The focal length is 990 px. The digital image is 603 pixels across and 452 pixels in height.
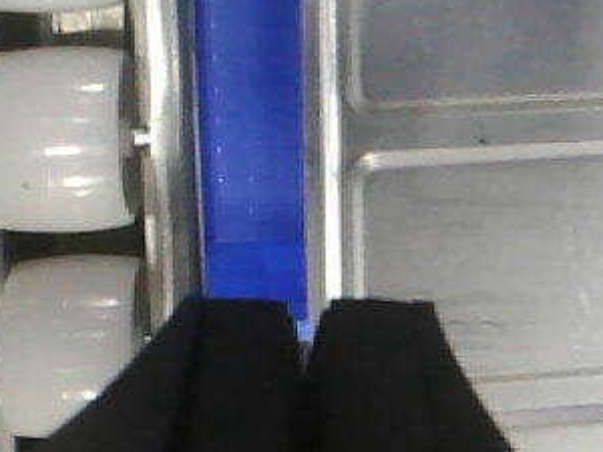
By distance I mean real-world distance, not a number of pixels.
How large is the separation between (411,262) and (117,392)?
0.100 m

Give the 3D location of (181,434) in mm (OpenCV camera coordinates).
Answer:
(-10, 18, 85)

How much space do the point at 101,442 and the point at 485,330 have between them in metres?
0.120

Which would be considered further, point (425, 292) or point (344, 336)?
point (425, 292)

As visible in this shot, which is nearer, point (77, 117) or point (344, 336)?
point (344, 336)

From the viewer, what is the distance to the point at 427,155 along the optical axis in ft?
0.592

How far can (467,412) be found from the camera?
0.092 metres

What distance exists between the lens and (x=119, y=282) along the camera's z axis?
7.34 inches

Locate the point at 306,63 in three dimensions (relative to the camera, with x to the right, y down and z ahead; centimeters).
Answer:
(0.1, -2.8, 17.0)

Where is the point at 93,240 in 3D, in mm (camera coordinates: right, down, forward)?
(-41, 3, 193)

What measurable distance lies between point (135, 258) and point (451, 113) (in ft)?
0.216

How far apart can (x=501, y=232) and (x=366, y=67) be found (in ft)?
0.137

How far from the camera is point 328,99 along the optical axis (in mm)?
169

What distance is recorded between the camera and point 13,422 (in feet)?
0.584

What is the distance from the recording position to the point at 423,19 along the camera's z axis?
0.172m

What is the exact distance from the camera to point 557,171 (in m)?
0.187

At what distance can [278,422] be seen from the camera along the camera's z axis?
90 millimetres

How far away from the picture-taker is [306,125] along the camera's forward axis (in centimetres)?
17.6

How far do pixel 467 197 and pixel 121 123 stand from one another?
2.57 inches

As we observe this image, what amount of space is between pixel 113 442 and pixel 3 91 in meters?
0.109
